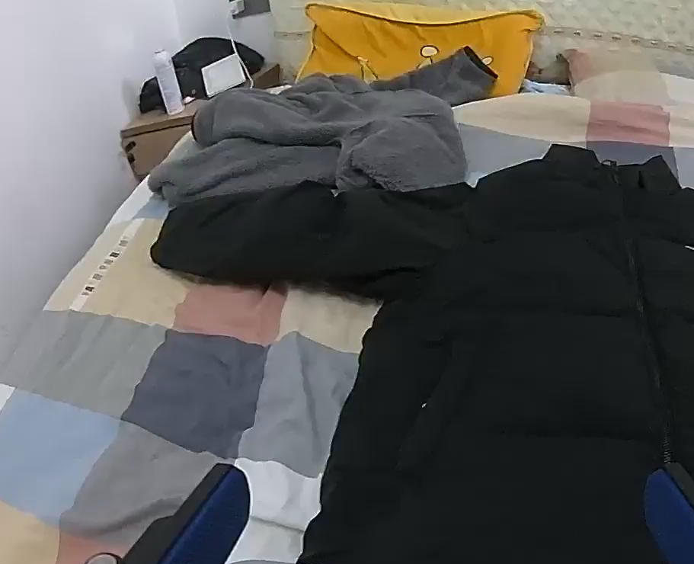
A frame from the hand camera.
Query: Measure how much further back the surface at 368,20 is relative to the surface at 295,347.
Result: 0.624 m farther.
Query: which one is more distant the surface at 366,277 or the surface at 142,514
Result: The surface at 366,277 is farther.
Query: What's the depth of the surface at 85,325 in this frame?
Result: It's 0.667 m away.
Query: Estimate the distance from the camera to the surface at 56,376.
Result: It's 0.590 m away.
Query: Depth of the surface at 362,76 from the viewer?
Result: About 1.154 m.
